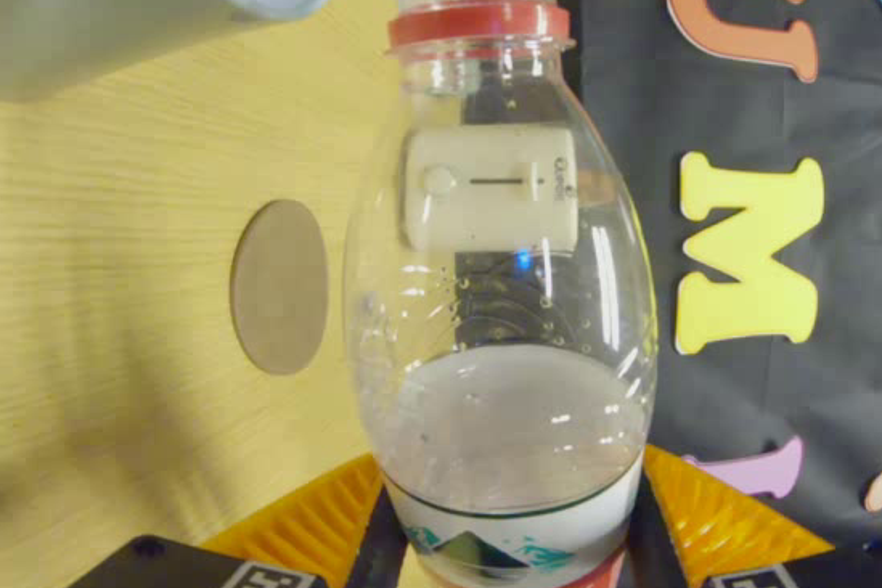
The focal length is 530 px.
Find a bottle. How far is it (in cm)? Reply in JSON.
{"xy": [502, 293], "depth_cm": 8.6}
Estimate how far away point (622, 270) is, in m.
0.093
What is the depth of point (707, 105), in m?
0.791
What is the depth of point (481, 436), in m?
0.088
